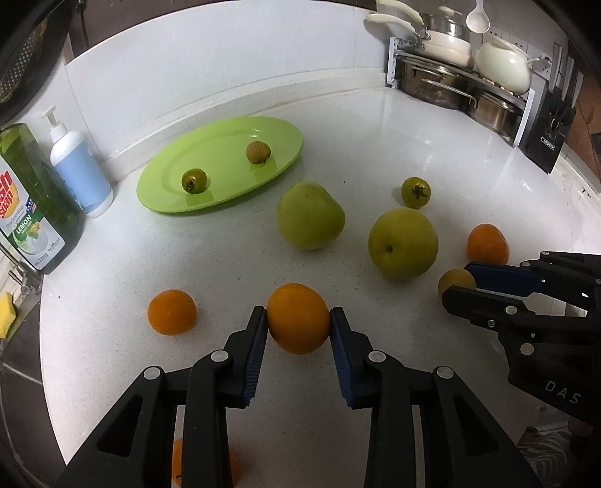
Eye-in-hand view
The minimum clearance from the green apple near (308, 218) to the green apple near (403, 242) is 2 cm.
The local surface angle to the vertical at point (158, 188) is 73°.
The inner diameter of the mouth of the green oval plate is 20 cm.
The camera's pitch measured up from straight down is 39°.
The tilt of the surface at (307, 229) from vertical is 27°.
